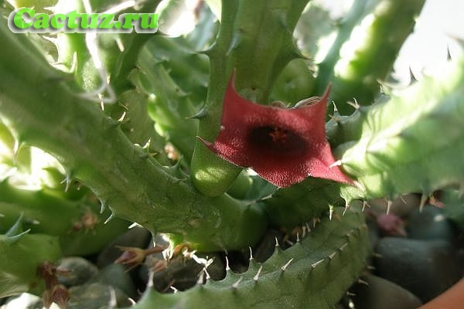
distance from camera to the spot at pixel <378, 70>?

228 millimetres

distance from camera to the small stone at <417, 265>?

251 millimetres

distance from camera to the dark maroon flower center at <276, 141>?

185 millimetres

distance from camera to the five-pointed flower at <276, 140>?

184 millimetres

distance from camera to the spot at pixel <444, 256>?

256 millimetres

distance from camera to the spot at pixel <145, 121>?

231 millimetres

